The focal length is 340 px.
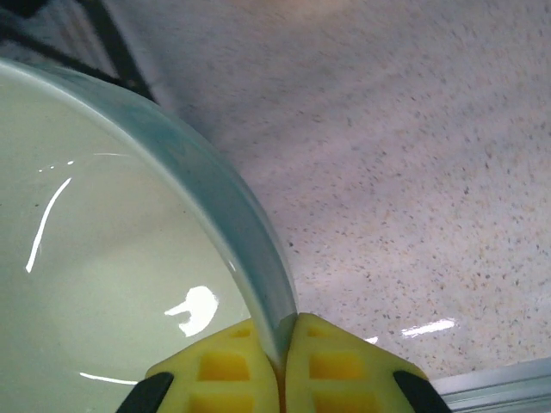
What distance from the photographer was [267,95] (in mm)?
329

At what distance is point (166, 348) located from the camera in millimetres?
142

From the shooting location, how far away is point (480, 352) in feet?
0.968

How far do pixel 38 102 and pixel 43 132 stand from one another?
1.5 cm

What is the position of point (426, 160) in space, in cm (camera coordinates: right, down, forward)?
(13.3, -4.4, 29.8)

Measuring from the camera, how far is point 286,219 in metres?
0.331

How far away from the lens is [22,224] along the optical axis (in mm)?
133

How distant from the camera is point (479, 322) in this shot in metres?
0.294

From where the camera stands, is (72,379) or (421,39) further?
(421,39)

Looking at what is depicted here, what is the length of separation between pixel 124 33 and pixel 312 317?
39.3 cm

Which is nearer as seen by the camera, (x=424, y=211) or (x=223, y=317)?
(x=223, y=317)

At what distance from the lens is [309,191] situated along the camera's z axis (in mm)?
324

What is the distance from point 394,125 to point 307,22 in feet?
0.417

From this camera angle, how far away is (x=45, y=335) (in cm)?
14.4

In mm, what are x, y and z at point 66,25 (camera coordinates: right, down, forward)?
(-232, -204, 368)

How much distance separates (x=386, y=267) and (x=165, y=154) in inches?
11.17

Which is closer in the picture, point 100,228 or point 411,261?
point 100,228
